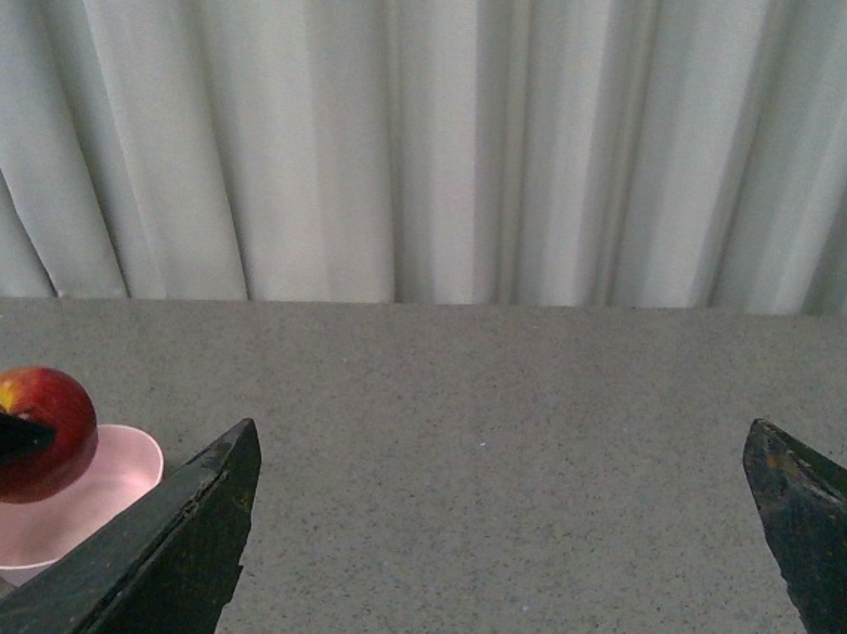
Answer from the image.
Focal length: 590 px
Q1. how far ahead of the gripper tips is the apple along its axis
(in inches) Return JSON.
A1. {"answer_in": 6.8}

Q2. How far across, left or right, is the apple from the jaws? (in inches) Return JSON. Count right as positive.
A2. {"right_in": -8.8}

